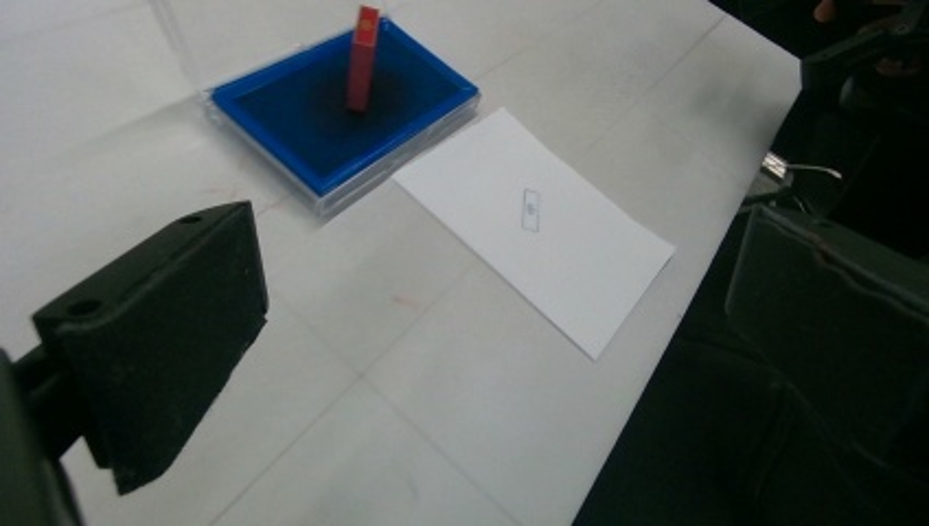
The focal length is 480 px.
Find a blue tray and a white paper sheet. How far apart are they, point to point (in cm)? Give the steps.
Blue tray: at (327, 141), depth ≈ 24.8 cm
White paper sheet: at (551, 233), depth ≈ 27.8 cm
Difference in the image plane ≈ 13.1 cm
Depth difference = 27.8 - 24.8 = 3.0 cm
Total distance = √(difference in the image plane² + depth difference²) = √(13.1² + 3.0²) = 13.4 cm
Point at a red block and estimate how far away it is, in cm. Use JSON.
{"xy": [366, 27], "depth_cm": 23.8}
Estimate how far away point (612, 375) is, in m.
0.241
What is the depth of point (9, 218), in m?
0.198
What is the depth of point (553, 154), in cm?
31.5
